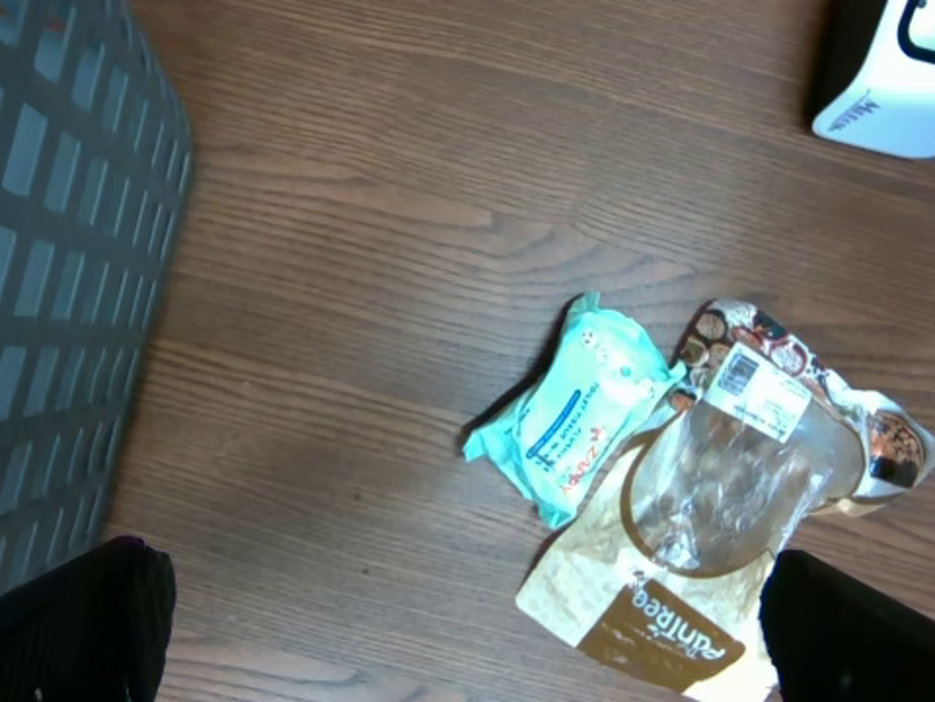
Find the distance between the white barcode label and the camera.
About 36.3 cm.
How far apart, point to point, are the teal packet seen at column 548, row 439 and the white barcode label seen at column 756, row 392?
About 12.5 cm.
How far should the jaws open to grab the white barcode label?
About 5.1 cm.
